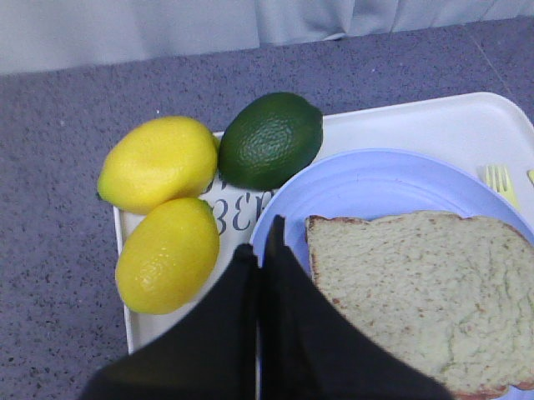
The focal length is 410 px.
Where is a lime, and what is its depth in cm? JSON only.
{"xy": [271, 137], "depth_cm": 28.6}
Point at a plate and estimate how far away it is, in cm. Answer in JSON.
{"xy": [367, 184], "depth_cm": 33.3}
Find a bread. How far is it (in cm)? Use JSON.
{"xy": [434, 292], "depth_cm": 24.6}
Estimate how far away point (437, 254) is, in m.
0.260
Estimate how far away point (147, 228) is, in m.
0.253
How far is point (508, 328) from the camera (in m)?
0.235
